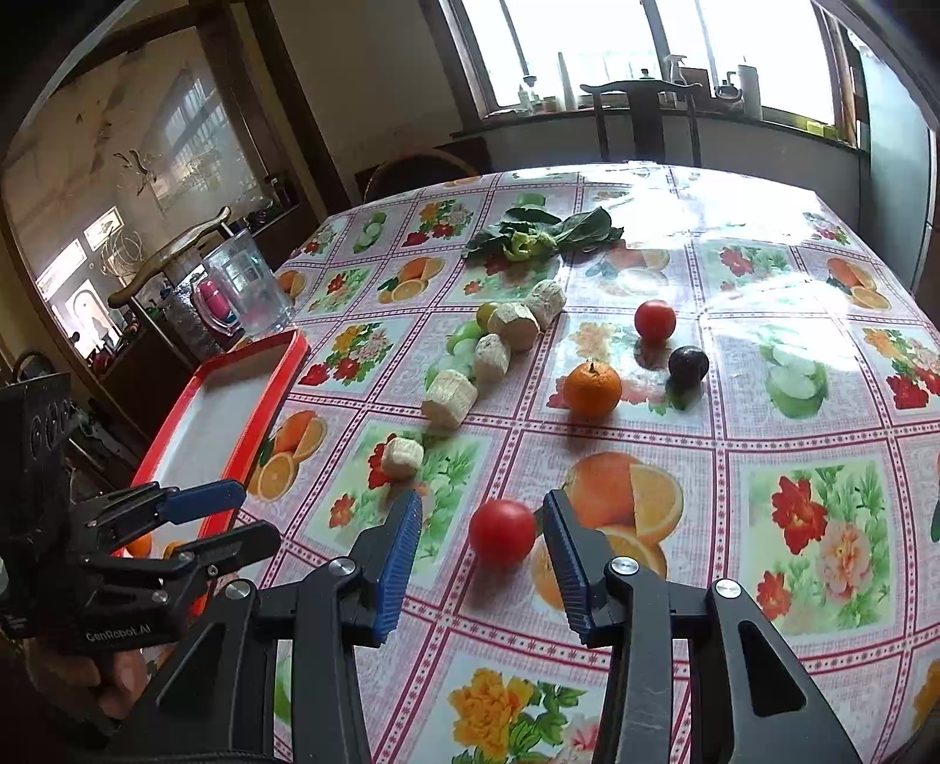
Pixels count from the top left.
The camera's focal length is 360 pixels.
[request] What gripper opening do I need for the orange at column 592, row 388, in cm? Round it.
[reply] Probably around 3cm.
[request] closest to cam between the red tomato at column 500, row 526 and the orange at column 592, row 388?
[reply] Closer: the red tomato
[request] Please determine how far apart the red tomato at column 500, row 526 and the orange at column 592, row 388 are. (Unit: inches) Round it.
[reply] Roughly 4in in a straight line.
